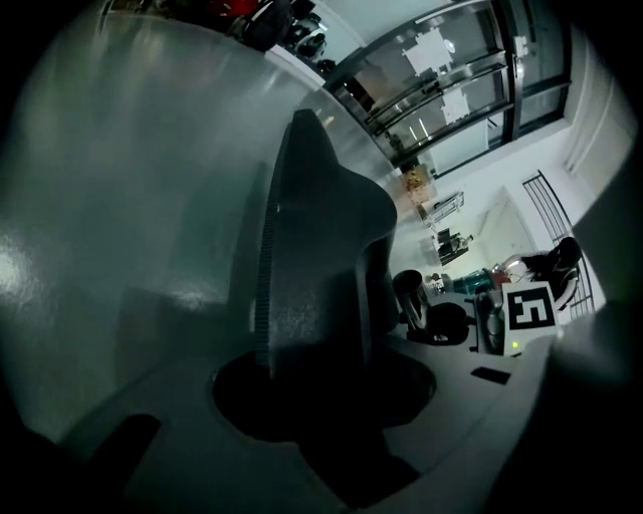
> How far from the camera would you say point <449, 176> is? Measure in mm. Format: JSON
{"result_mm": 2292}
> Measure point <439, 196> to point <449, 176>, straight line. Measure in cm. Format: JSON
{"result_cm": 46.9}
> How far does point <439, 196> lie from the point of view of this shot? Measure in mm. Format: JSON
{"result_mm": 2612}
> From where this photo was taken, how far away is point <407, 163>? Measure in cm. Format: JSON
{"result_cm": 222.5}
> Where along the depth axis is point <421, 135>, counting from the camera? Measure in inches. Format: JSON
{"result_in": 66.4}
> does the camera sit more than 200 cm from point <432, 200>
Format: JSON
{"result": true}
